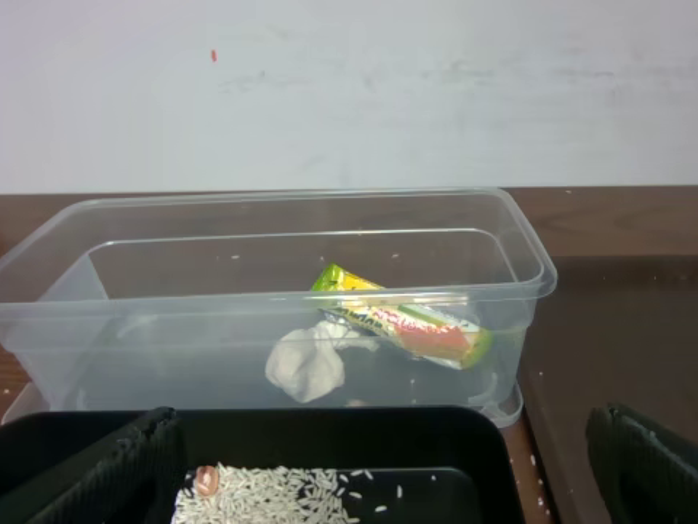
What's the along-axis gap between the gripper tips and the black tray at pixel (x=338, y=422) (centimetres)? 12.5 cm from the fingertips.
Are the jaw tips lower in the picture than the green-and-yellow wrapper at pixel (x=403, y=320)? Yes.
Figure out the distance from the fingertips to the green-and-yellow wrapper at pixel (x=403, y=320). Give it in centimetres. I'd put it at 15.6 cm.
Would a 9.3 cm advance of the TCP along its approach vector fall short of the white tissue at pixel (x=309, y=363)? Yes
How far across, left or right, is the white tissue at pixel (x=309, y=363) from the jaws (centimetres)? Maybe 4.3 cm left.
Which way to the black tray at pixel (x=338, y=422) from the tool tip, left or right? Left, I think.
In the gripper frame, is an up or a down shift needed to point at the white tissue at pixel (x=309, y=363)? In gripper coordinates, pointing straight at the white tissue at pixel (x=309, y=363) requires the gripper to move down.
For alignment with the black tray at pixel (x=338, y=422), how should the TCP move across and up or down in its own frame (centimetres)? To center the black tray at pixel (x=338, y=422) on the tool axis, the gripper moves 2.6 cm left and 12.2 cm down.
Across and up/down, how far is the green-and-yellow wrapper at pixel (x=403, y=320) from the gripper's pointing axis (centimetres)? It's 1.0 cm right and 6.6 cm down in the gripper's frame.
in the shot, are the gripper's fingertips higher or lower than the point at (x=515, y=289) The gripper's fingertips are lower in the shot.
